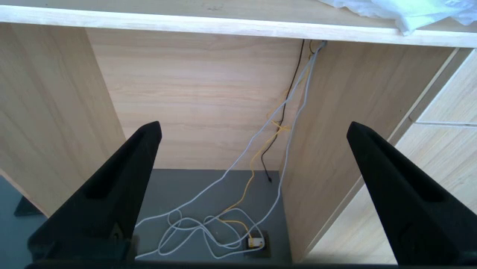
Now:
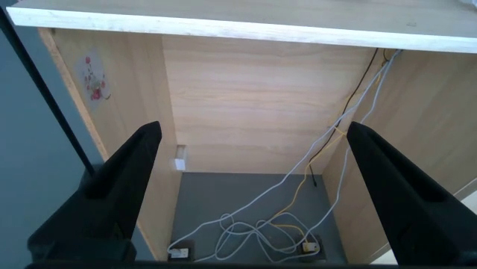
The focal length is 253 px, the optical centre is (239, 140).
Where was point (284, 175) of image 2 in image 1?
[239, 171]
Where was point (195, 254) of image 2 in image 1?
[138, 249]
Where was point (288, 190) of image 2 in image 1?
[242, 186]
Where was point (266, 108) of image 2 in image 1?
[207, 103]
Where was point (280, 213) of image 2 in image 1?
[230, 208]
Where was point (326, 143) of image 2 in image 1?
[274, 138]
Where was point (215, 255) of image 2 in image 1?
[158, 250]
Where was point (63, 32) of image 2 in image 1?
out of view
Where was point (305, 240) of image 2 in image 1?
[249, 236]
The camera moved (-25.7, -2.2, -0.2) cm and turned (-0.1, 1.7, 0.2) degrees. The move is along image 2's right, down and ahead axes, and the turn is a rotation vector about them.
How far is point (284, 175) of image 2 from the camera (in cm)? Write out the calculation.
Same point in image 1: (239, 171)
Lens distortion: small
Without the rotation = (239, 171) rotated by (0.1, -1.7, -0.2) degrees = (232, 171)
Shift in x = 232 - 284 = -52 px
Pixels from centre = 232 - 239 = -7 px
Depth = (focal length * move right - pixels from centre * move ahead) / shift = (253 * (-25.7) - (-7) * (-0.2)) / (-52) = (-6502.1 - 1.4) / (-52) = -6503.5 / (-52) = 125.1 cm
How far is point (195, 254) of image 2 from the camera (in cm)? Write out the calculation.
Same point in image 1: (138, 249)
Lens distortion: small
Without the rotation = (138, 249) rotated by (0.1, -1.7, -0.2) degrees = (130, 250)
Shift in x = 130 - 195 = -65 px
Pixels from centre = 130 - 239 = -109 px
Depth = (focal length * move right - pixels from centre * move ahead) / shift = (253 * (-25.7) - (-109) * (-0.2)) / (-65) = (-6502.1 - 21.8) / (-65) = -6523.9 / (-65) = 100.4 cm
